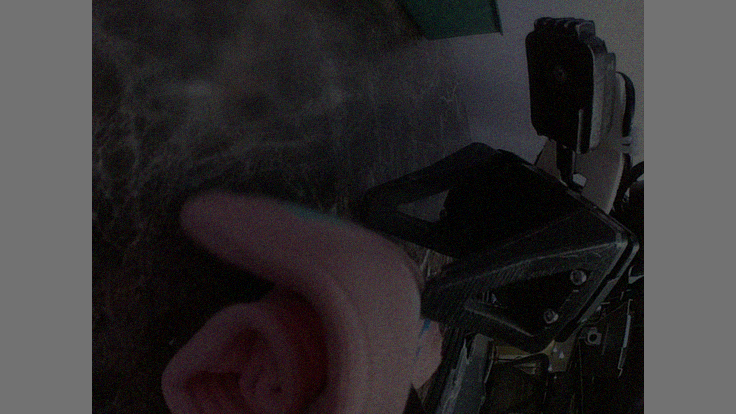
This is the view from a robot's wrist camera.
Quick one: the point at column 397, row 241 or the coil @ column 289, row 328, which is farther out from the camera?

The point at column 397, row 241

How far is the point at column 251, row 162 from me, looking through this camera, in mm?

About 85 mm

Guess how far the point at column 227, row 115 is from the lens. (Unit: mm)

About 77 mm

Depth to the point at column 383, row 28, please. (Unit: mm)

About 184 mm

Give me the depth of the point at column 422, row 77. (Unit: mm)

About 255 mm

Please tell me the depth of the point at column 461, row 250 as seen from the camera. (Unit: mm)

About 155 mm

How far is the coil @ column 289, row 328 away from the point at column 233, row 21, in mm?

About 90 mm

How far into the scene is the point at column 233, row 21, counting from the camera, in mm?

About 76 mm

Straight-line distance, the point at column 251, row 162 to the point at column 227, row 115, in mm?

About 16 mm

